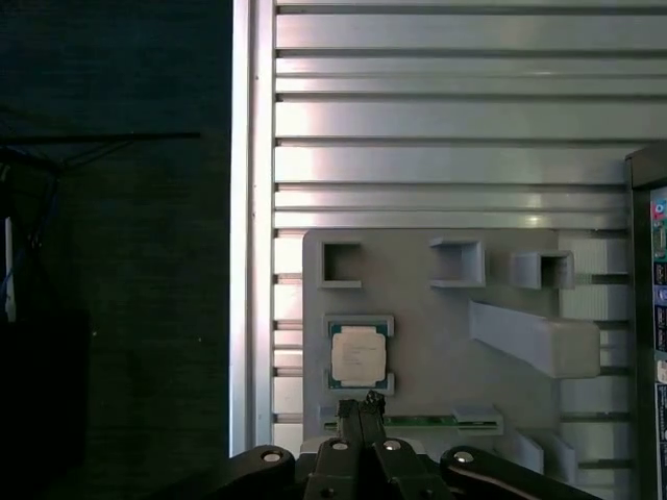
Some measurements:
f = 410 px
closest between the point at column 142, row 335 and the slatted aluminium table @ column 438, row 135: slatted aluminium table @ column 438, row 135
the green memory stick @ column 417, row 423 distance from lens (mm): 330
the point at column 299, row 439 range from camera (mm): 350
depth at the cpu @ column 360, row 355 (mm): 332
